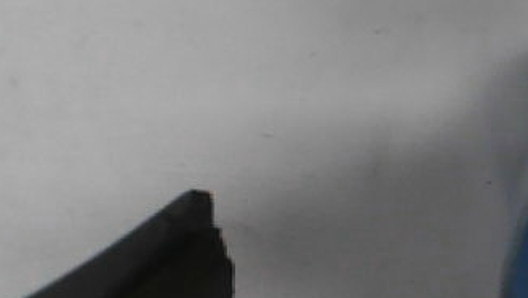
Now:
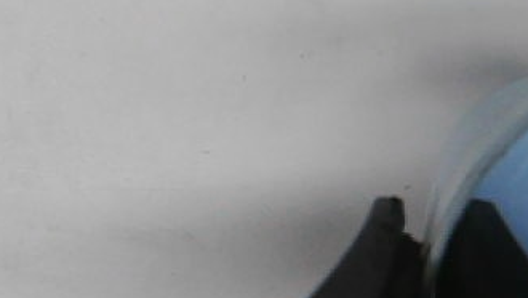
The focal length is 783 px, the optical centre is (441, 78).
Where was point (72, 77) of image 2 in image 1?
[124, 48]
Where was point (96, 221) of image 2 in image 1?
[143, 210]
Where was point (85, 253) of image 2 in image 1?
hidden
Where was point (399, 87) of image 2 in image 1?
[484, 70]
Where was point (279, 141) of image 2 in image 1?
[348, 127]
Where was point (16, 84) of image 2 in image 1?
[62, 53]
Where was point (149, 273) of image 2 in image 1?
hidden
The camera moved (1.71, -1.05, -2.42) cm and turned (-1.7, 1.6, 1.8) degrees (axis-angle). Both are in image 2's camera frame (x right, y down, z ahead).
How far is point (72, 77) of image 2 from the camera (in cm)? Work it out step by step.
In image 1: (124, 48)
Lens distortion: small
Corrected for the turn = (124, 48) rotated by (1.7, -1.6, -1.8) degrees = (97, 35)
Disparity in y = 35 - 77 = -42 px
Pixels from centre = 35 - 78 = -43 px
Depth = (focal length * move down - pixels from centre * move ahead) / disparity = (783 * (-1.05) - (-43) * (-2.42)) / (-42) = (-822.15 - 104.06) / (-42) = -926.21 / (-42) = 22.1 cm
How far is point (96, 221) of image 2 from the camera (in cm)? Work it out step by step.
In image 1: (143, 210)
Lens distortion: small
Corrected for the turn = (143, 210) rotated by (1.7, -1.6, -1.8) degrees = (123, 197)
Disparity in x = 123 - 96 = 27 px
Pixels from centre = 123 - 441 = -318 px
Depth = (focal length * move right - pixels from centre * move ahead) / disparity = (783 * 1.71 - (-318) * (-2.42)) / 27 = (1338.93 - 769.56) / 27 = 569.37 / 27 = 21.1 cm
